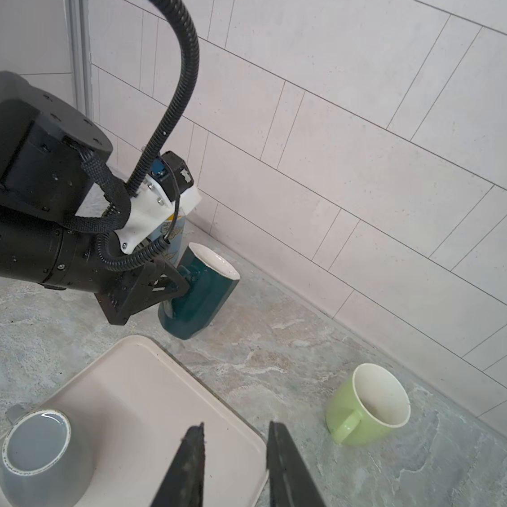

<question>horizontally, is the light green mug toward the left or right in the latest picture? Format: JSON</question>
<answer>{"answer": "right"}</answer>
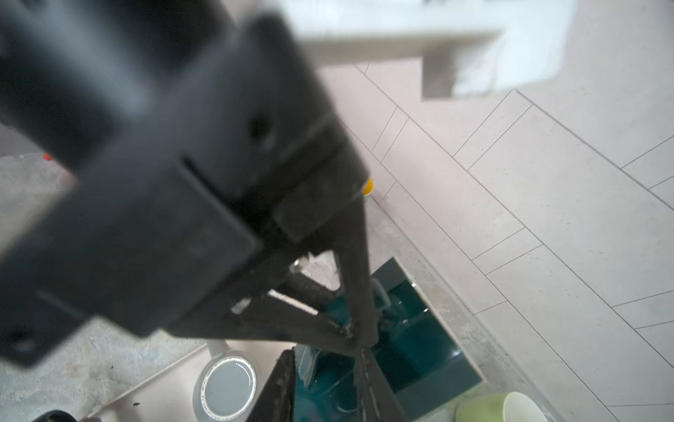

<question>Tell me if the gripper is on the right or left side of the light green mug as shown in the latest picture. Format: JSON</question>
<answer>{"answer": "left"}</answer>
